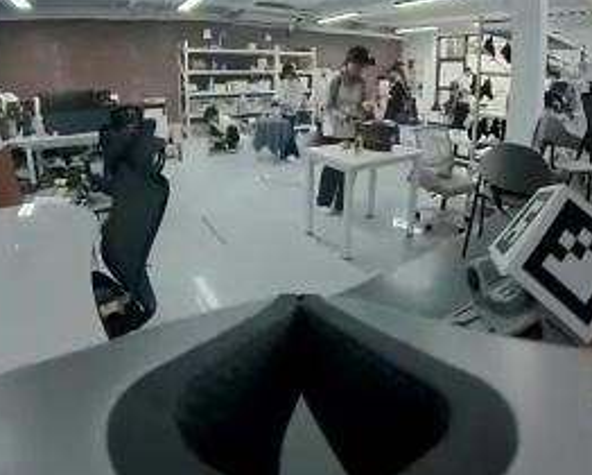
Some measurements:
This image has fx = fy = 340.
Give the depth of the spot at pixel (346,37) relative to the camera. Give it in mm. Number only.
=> 4505
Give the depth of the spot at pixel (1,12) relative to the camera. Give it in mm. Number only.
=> 3273
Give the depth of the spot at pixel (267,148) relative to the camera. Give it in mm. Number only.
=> 4960
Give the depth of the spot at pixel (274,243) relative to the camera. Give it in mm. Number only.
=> 2851
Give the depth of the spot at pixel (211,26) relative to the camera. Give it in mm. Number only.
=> 4320
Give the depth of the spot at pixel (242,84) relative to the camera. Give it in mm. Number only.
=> 4644
